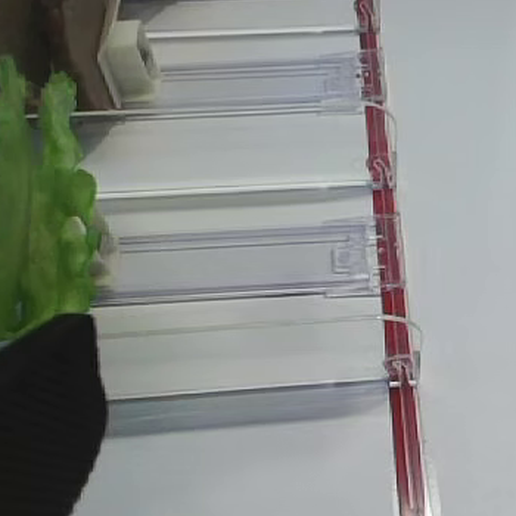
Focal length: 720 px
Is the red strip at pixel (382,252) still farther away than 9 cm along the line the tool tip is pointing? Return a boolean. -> true
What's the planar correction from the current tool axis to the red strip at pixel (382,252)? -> right: 1.0 cm, down: 7.9 cm
